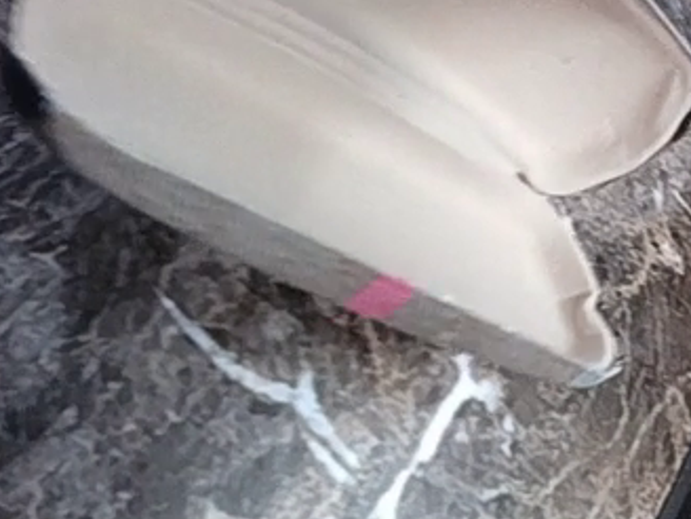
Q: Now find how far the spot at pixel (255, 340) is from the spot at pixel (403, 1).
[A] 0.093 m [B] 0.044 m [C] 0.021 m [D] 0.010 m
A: A
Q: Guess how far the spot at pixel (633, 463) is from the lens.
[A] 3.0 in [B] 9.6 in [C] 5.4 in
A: B
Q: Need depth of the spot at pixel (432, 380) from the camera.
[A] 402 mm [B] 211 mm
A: B
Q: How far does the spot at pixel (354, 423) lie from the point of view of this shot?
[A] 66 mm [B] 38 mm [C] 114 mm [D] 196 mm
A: D
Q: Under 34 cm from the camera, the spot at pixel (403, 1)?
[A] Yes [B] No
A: A
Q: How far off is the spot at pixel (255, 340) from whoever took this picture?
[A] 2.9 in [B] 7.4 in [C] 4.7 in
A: B
